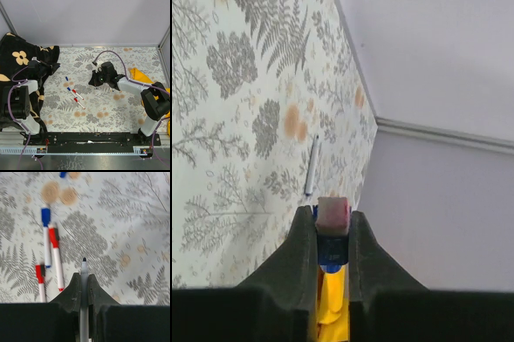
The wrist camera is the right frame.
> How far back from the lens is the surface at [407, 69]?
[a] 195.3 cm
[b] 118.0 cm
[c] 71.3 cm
c
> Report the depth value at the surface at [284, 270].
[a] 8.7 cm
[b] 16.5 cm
a
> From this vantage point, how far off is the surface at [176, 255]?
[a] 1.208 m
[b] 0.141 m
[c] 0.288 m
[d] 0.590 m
c
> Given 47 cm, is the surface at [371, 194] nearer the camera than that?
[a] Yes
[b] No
b
